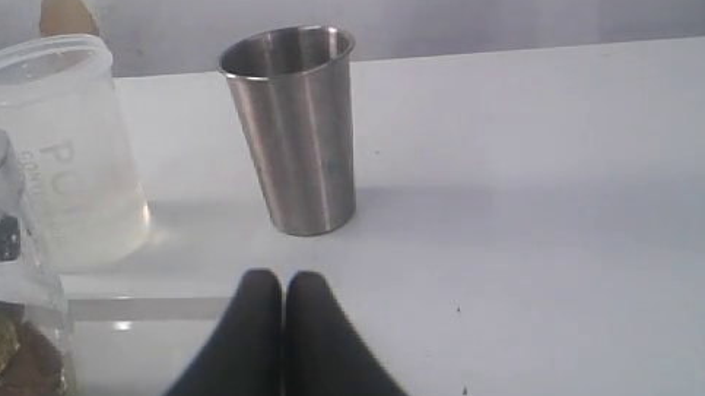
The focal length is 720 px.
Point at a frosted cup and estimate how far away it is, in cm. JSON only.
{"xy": [45, 91], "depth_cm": 44.7}
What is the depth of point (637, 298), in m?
0.386
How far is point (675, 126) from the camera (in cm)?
54.0
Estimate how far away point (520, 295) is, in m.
0.403
